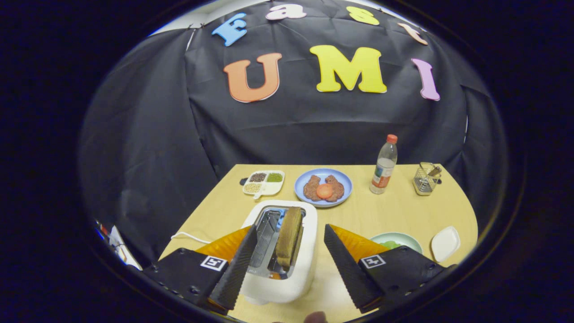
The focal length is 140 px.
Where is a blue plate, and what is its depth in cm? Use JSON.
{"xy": [321, 173], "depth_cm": 58.8}
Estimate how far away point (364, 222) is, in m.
0.354
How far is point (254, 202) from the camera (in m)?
0.498
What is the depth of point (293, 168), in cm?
68.4
